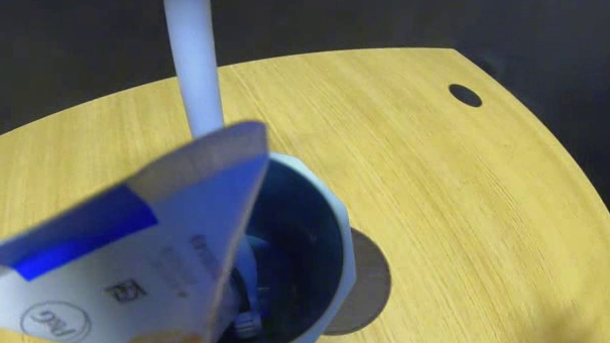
The vector from the surface at (444, 334) to the surface at (141, 133) has a length of 13.9 in.
The distance from the camera to the surface at (376, 118) is 14.1 in.
The surface at (359, 138) has a depth from the camera of 13.1 in.
From the viewpoint of this photo, the surface at (421, 253) is 10.1 in away.
The surface at (388, 86) sits 16.0 in from the camera.
